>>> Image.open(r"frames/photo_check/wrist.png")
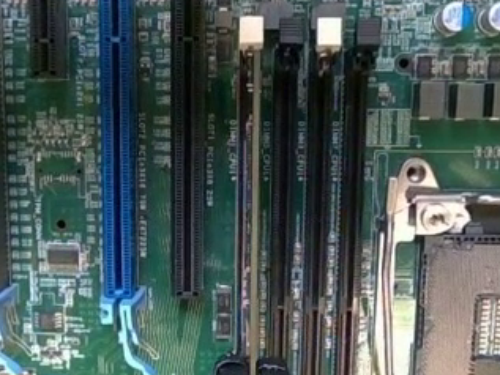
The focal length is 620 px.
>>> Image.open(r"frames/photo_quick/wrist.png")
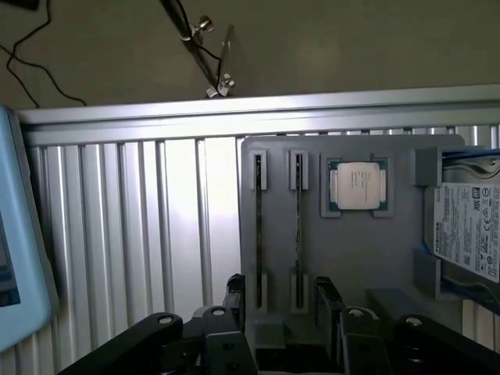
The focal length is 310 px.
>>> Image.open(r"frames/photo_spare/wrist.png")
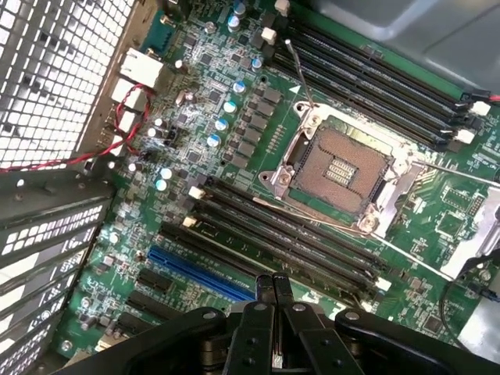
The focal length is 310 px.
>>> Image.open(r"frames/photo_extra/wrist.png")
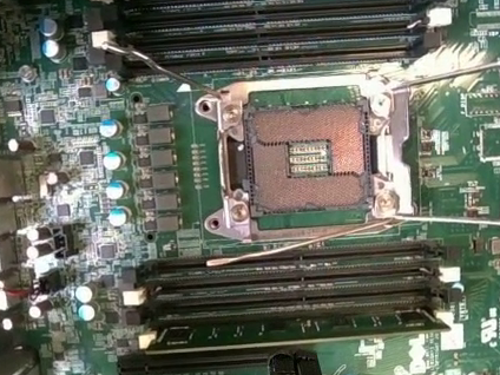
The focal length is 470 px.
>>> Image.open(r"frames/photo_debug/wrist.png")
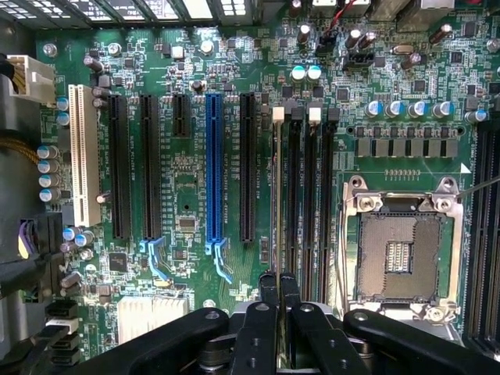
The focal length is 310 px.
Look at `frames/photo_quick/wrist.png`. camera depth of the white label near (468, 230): 214 mm
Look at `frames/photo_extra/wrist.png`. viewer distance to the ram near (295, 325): 214 mm
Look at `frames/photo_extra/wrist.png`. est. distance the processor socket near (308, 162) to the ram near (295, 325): 78 mm
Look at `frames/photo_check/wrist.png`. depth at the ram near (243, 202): 188 mm
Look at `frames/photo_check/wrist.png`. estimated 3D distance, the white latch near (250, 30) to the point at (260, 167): 42 mm
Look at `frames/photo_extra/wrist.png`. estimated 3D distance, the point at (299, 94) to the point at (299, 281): 89 mm
